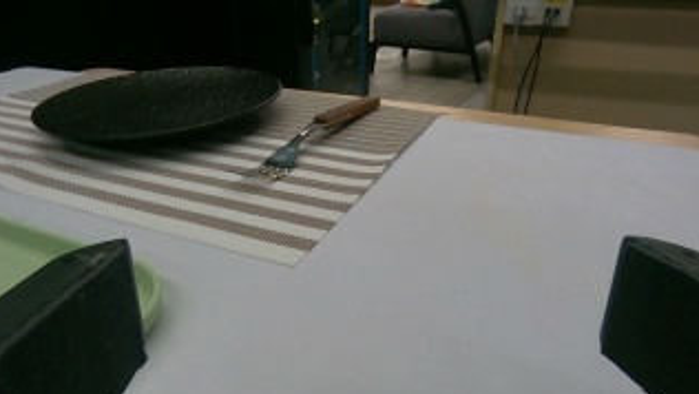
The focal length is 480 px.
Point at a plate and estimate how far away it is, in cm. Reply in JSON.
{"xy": [155, 102], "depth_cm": 44.7}
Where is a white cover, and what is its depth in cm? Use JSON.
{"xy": [489, 255], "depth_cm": 24.2}
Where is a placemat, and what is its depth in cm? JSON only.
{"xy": [202, 189], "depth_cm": 31.6}
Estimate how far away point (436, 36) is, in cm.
308.5
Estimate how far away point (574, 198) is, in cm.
29.0
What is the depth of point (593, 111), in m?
1.38
